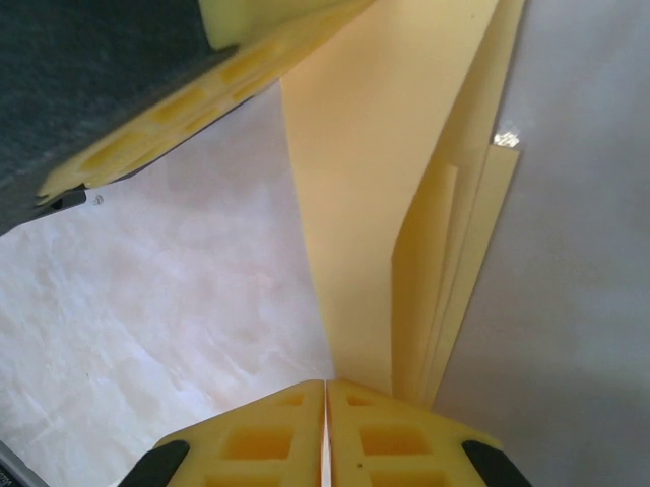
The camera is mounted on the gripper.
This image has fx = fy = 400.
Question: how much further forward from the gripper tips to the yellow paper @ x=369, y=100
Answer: 1.0 cm.

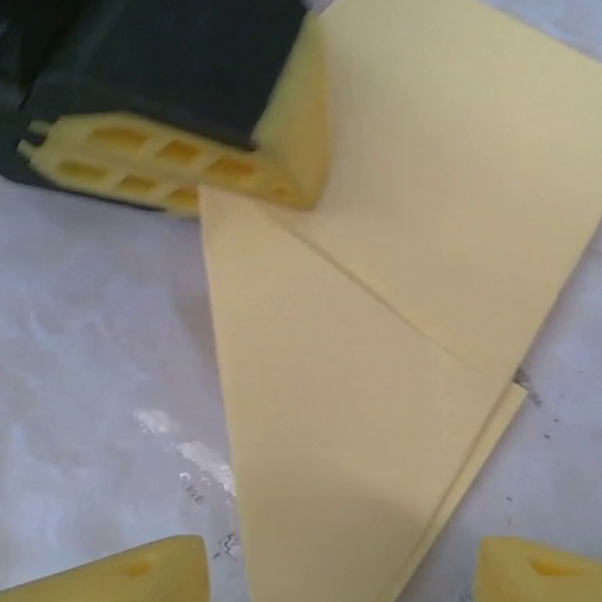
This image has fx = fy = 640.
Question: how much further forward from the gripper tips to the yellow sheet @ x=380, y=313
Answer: 8.0 cm.

